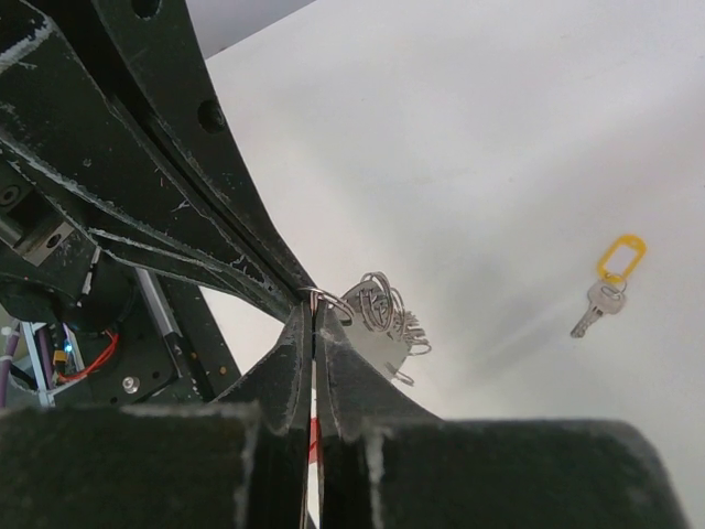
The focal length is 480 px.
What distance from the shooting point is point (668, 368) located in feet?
1.165

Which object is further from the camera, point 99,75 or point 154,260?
point 154,260

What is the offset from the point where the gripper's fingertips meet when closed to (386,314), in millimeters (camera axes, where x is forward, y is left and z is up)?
(47, -26, -4)

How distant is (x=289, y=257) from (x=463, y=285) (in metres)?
0.275

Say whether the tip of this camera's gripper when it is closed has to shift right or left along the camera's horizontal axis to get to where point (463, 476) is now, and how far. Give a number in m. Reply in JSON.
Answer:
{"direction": "right", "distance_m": 0.020}

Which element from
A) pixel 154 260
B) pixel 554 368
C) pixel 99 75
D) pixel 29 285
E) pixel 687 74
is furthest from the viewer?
pixel 687 74

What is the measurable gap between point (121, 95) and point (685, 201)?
451 mm

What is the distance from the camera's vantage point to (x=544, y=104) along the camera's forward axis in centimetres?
47.4

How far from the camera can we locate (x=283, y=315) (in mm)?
156

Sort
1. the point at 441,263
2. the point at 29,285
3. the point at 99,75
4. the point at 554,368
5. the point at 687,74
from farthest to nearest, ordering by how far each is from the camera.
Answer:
1. the point at 687,74
2. the point at 441,263
3. the point at 554,368
4. the point at 29,285
5. the point at 99,75

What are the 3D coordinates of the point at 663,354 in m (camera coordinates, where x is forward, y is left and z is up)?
(0.360, -0.226, -0.065)

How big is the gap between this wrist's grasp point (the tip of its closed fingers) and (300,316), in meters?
0.017

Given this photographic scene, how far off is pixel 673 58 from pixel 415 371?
40.0 centimetres

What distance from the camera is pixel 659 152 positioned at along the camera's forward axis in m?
0.435

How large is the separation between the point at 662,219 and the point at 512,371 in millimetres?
183

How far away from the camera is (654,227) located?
405 mm

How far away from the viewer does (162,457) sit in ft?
0.100

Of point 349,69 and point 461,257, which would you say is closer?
point 461,257

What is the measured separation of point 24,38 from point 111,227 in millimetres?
72

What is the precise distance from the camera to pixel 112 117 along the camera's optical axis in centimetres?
9.8

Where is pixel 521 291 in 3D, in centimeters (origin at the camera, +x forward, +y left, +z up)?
(39.3, -13.5, -2.2)

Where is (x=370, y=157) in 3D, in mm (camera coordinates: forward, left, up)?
(470, -17, 106)

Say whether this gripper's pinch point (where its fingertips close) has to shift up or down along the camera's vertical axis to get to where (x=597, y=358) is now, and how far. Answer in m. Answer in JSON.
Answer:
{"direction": "down", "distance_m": 0.053}

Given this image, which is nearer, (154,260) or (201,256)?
(201,256)

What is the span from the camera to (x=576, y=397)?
35.3 centimetres

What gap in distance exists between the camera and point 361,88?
511 mm

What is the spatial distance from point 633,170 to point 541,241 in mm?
110
